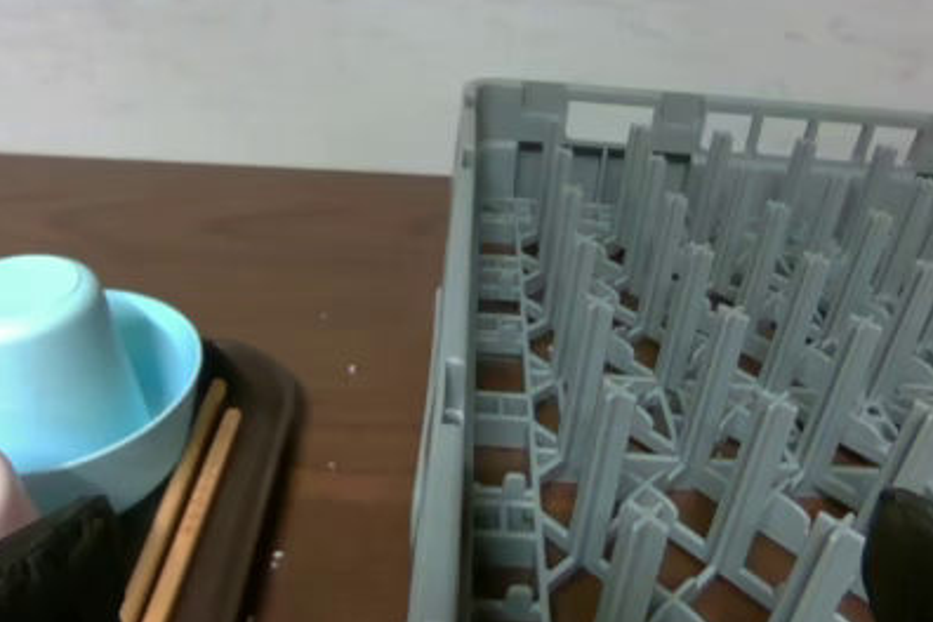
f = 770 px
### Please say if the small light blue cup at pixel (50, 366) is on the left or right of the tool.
left

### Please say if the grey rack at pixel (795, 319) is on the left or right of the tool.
right

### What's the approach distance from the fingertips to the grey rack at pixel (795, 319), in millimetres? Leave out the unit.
239

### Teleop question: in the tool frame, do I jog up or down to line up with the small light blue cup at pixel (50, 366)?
down

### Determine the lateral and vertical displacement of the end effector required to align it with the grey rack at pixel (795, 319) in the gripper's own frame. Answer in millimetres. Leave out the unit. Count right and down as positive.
144, 90

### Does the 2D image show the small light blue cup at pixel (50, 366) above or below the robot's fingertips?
above

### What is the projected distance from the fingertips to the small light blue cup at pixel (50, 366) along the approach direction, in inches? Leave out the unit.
6.0

